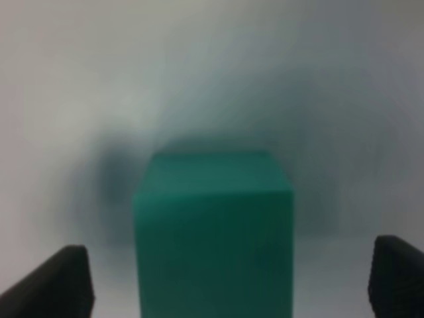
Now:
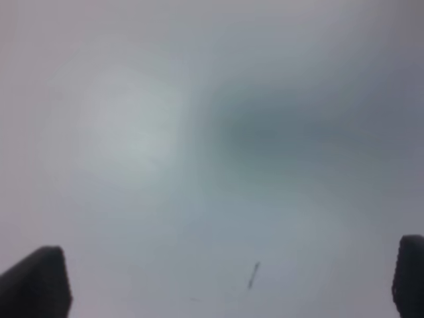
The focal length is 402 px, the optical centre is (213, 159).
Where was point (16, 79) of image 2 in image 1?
out of view
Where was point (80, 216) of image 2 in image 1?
out of view
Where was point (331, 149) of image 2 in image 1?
out of view
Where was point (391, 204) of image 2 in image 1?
out of view
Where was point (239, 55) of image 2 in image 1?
out of view
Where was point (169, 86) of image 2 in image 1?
out of view
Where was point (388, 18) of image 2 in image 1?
out of view
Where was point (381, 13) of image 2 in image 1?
out of view
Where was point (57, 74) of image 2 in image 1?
out of view
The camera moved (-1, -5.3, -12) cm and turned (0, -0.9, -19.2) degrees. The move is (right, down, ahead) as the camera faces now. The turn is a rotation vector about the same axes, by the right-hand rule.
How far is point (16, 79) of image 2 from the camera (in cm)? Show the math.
Same point in image 1: out of view, so can't triangulate
Depth by eye ≈ 23.2 cm
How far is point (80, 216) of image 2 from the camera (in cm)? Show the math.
Same point in image 1: out of view, so can't triangulate
Depth by eye ≈ 25.3 cm
